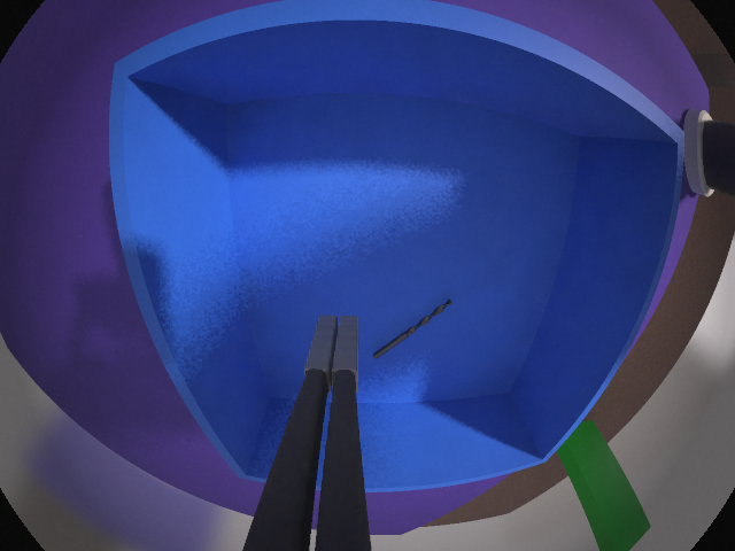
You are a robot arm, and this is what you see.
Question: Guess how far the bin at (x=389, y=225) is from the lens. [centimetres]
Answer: It's roughly 12.7 centimetres from the lens.

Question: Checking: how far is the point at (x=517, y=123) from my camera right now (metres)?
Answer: I'd estimate 0.104 metres.

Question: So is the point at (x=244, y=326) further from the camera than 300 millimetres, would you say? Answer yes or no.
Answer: no

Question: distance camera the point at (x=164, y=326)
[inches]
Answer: 2.8 inches, roughly.

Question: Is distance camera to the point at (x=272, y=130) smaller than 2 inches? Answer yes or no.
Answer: no

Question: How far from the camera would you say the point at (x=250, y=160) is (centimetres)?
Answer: Its depth is about 11.1 centimetres.

